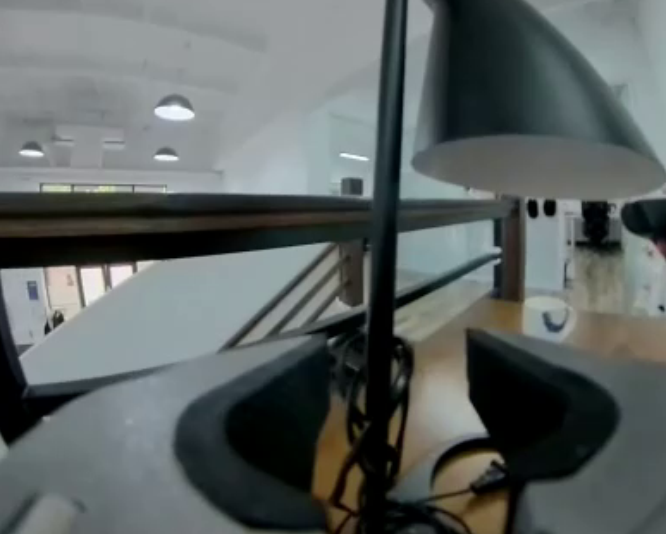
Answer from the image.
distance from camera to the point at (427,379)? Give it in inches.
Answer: 16.9
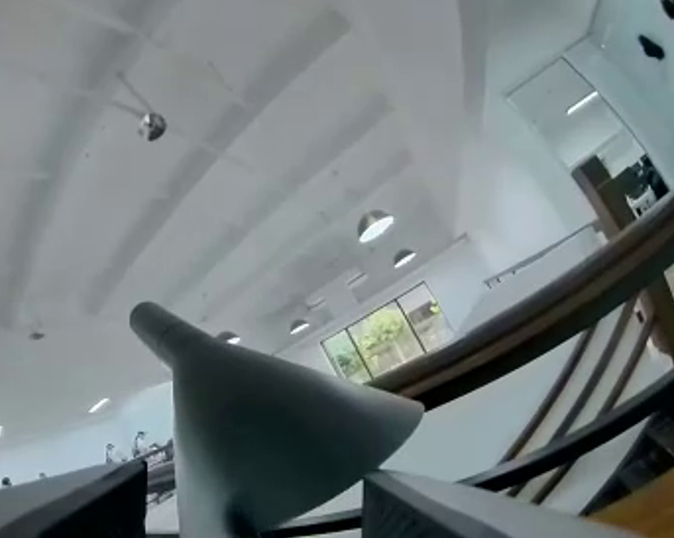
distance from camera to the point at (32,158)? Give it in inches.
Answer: 70.1
